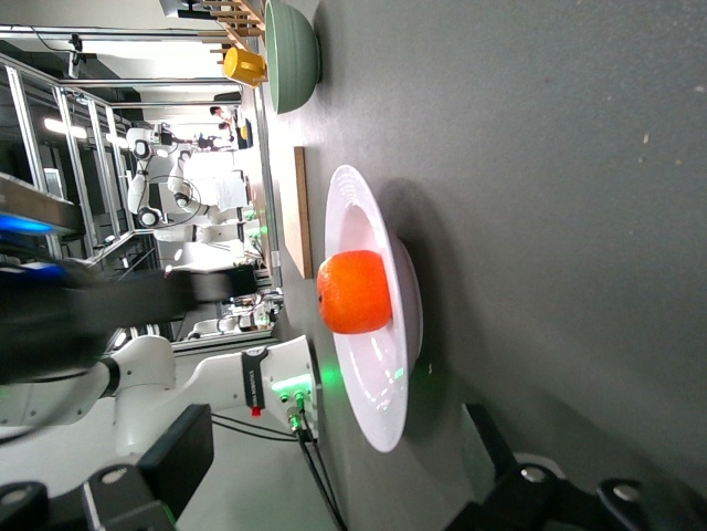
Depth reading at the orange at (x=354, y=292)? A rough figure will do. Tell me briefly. Looks like 12 inches.
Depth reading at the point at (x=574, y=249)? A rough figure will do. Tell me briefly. Looks like 6 inches.
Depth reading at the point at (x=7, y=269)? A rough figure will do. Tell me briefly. Looks like 11 inches.
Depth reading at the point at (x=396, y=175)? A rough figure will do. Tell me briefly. Looks like 12 inches.
